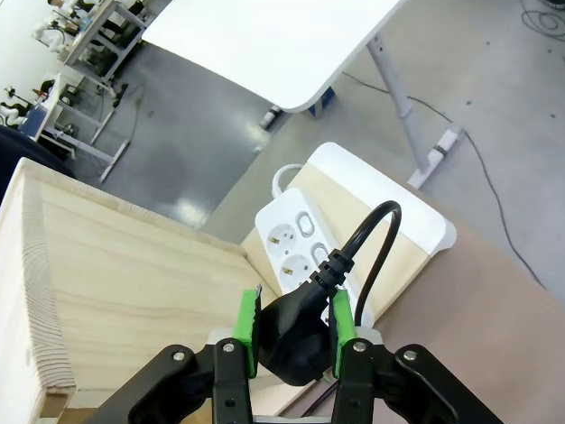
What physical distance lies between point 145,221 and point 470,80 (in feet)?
5.28

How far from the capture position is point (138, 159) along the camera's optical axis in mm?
2854

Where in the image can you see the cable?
(296, 341)

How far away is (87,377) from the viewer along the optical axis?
0.11m

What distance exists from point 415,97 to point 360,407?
5.406 feet

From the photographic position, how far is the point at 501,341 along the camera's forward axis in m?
0.28

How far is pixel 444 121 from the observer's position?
133.9 cm

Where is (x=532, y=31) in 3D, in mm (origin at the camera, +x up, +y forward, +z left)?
(992, 1191, -1357)

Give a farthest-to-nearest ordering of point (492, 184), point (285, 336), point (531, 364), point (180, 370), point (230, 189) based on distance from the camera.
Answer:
point (230, 189) > point (492, 184) > point (531, 364) > point (285, 336) > point (180, 370)

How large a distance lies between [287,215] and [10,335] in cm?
29.5

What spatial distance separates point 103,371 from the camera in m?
0.12

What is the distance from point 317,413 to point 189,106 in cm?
275.3

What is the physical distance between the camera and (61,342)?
11.6 centimetres

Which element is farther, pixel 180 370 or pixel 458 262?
pixel 458 262

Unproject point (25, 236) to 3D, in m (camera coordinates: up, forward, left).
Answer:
(-0.014, 0.151, 0.152)

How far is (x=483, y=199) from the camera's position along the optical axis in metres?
1.14

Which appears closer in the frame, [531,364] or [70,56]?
[531,364]

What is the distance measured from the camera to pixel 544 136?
3.450ft

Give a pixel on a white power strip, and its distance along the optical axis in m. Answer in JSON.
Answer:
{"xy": [303, 239], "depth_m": 0.345}
